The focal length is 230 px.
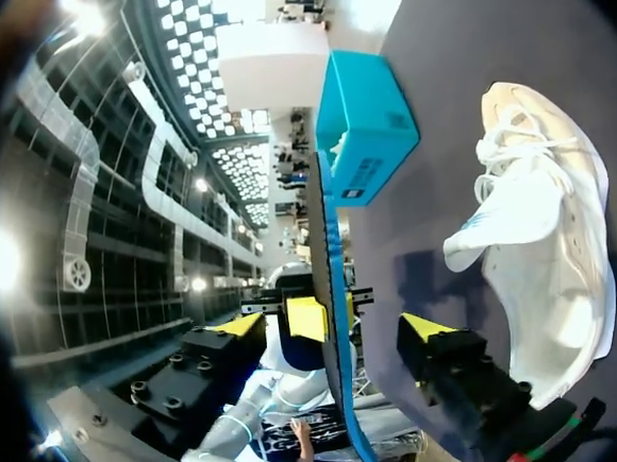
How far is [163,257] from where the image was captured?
19.014ft

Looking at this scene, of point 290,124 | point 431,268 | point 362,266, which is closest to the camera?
point 431,268

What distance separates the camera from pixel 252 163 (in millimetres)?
7714

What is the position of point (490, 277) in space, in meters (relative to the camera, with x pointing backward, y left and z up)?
(-0.114, -0.125, -0.032)

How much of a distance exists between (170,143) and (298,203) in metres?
4.882

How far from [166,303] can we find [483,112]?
7507mm

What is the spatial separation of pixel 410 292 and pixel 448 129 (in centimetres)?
34.2

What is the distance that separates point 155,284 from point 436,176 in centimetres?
709.5

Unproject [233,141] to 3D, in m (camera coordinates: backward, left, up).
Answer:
(-7.454, 2.809, 3.249)

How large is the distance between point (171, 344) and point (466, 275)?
7.681 m

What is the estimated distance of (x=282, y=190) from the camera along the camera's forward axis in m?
7.820

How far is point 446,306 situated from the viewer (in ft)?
1.016

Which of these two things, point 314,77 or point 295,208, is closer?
point 314,77

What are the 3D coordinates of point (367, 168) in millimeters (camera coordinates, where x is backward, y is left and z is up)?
(-462, -126, 137)

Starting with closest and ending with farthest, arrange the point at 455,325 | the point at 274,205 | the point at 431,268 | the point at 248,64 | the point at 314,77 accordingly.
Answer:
1. the point at 455,325
2. the point at 431,268
3. the point at 248,64
4. the point at 314,77
5. the point at 274,205

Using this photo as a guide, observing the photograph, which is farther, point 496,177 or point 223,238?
point 223,238

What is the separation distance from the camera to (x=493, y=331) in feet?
0.648

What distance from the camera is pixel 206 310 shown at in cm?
731.3

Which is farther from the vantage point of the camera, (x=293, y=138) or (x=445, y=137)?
(x=293, y=138)

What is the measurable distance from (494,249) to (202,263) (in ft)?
27.888

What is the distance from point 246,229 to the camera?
8419mm

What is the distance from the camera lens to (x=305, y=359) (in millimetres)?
216

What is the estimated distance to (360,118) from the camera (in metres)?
0.352
